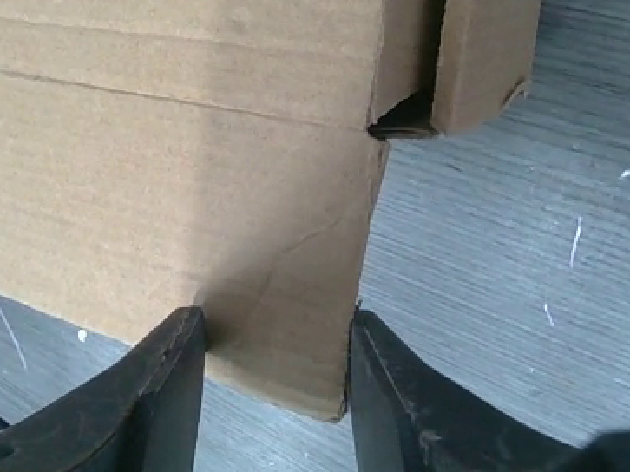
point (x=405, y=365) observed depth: 11 centimeters
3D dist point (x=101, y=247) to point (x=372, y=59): 8 centimeters
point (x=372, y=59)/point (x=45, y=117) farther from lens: point (x=45, y=117)
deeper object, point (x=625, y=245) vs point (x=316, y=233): point (x=625, y=245)
